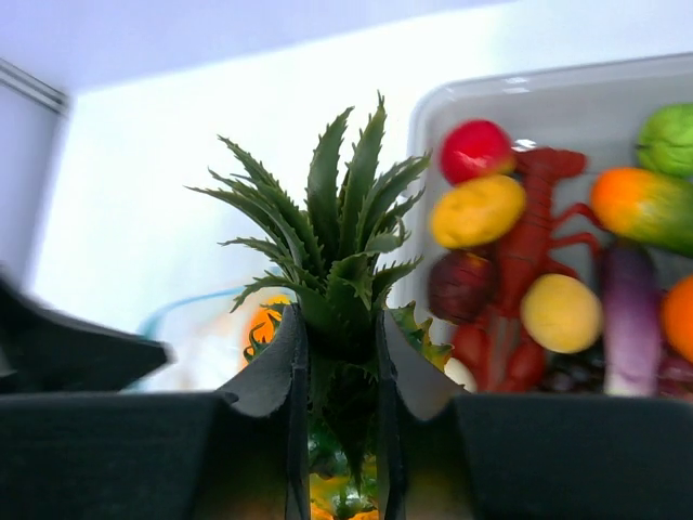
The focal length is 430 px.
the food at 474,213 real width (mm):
59
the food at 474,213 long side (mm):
90
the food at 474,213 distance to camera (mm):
385
